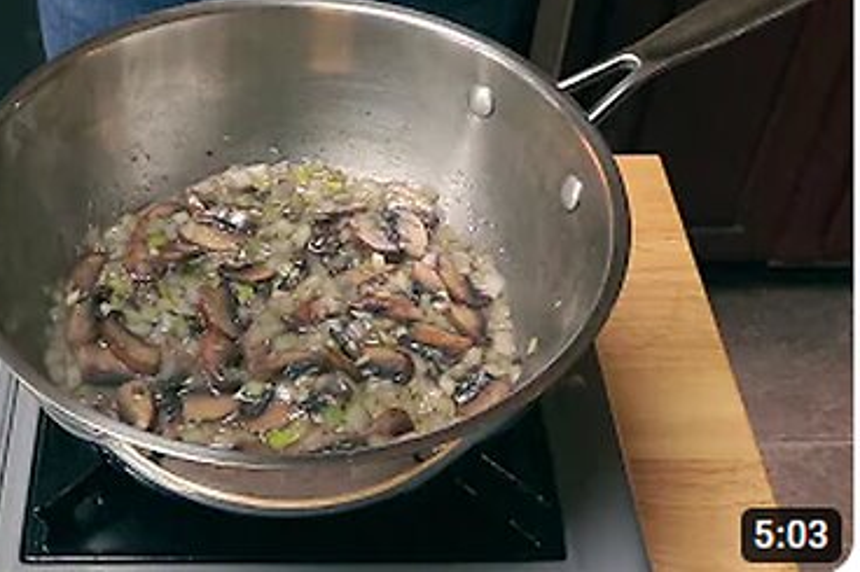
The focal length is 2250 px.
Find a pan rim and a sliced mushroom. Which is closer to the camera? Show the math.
Pan rim: pixel (262, 461), depth ≈ 89.0 cm
Sliced mushroom: pixel (283, 363), depth ≈ 105.7 cm
Compare the depths: 89.0 < 105.7
Closer: pan rim
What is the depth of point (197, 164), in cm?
118.6
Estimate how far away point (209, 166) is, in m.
1.189
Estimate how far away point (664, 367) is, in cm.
110.7
